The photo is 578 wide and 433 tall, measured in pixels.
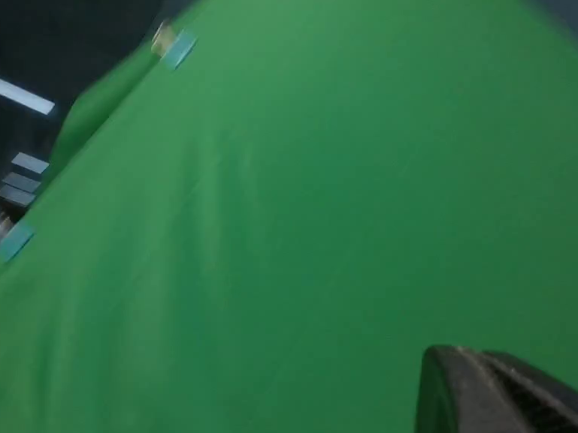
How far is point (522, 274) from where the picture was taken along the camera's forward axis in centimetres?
72.5

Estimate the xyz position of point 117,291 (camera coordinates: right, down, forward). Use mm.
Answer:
(-168, 74, 654)

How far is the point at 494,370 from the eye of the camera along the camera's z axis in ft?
0.353

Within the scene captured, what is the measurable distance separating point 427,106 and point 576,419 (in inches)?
26.30

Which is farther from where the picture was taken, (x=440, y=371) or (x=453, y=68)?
(x=453, y=68)

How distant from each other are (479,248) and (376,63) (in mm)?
220

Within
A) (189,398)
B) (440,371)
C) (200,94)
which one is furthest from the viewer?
(200,94)

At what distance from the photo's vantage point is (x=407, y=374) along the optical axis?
27.43 inches

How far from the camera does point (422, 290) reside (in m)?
0.711

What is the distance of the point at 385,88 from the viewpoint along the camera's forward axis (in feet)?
2.405

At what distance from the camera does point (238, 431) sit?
2.156 ft

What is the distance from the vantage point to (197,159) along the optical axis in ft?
2.285

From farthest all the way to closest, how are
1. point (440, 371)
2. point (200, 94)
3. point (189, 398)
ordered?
point (200, 94), point (189, 398), point (440, 371)

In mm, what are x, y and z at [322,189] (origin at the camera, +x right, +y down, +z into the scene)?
(35, -28, 710)

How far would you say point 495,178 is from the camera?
0.737 meters

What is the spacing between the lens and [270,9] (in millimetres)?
728

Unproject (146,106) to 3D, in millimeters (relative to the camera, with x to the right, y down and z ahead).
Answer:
(-150, -116, 706)

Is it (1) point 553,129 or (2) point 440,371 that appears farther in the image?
(1) point 553,129

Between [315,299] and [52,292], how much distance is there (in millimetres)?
262

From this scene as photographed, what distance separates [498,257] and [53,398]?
466mm

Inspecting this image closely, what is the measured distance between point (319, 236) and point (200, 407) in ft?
0.683

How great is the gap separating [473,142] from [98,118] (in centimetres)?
40.0

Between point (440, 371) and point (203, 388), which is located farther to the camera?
point (203, 388)
